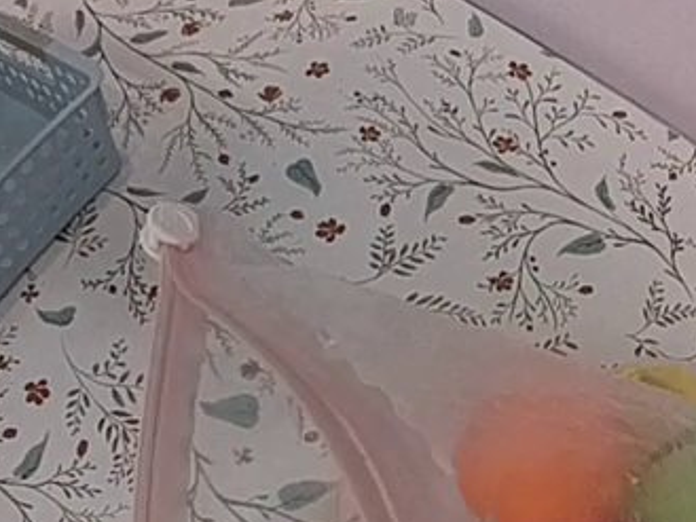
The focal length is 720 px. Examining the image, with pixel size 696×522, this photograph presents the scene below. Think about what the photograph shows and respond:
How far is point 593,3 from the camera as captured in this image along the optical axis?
47.8 cm

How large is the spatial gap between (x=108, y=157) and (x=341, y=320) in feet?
0.61

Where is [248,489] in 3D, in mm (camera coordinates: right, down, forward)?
(-52, 117, 356)

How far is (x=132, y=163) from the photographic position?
0.47m

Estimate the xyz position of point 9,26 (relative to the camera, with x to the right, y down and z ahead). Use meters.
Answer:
(-0.231, -0.164, 0.441)

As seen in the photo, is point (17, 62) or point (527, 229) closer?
point (527, 229)

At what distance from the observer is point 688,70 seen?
1.483 ft

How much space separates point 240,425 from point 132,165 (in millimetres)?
204

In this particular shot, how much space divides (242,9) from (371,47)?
11.6cm

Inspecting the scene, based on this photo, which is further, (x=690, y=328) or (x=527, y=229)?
(x=527, y=229)

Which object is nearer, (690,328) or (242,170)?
(690,328)

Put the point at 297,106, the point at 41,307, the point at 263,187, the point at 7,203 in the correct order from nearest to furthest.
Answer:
the point at 7,203 < the point at 41,307 < the point at 263,187 < the point at 297,106

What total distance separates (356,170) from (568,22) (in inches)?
8.08

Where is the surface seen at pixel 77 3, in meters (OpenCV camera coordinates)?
(-0.238, -0.230, 0.580)

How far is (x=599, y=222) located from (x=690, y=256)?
6.3 cm

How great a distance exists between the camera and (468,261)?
42.4 cm

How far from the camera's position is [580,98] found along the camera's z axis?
0.49 m

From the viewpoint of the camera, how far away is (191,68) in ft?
1.72

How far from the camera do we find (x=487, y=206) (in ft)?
1.46

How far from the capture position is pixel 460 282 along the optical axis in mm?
416

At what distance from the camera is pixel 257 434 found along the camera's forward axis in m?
0.37

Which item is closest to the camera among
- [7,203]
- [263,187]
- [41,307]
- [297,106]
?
[7,203]

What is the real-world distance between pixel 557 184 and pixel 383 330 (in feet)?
0.51
